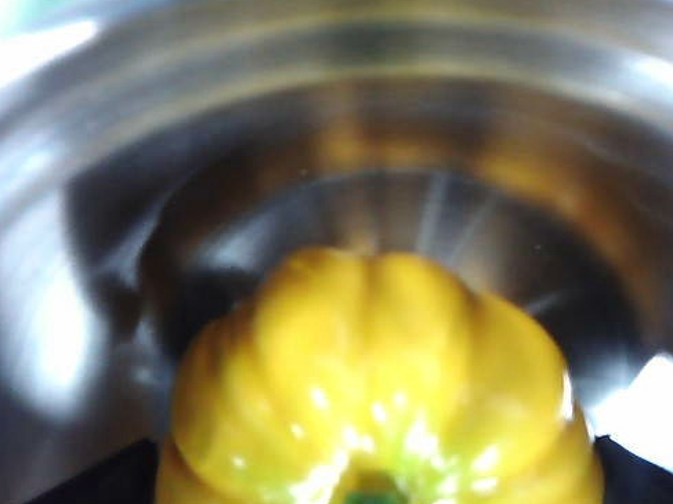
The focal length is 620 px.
How far to go forward till I'm level with the steel bowl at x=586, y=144? I need it in centimetres.
3.7 cm.
pointing line of jaws within 4.5 cm of the steel bowl
(yes/no)
No.
